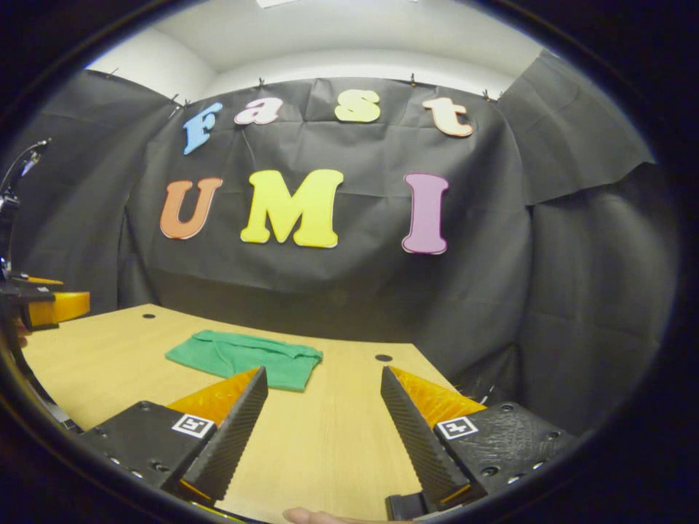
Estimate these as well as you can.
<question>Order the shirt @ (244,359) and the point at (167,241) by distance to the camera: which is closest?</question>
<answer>The shirt @ (244,359)</answer>
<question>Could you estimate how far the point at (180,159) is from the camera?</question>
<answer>81.5 cm</answer>
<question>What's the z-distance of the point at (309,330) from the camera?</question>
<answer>77.8 cm</answer>
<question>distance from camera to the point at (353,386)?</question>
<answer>47.3 cm</answer>
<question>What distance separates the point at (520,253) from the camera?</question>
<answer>68.4 cm</answer>
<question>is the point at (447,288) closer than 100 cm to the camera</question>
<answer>Yes</answer>
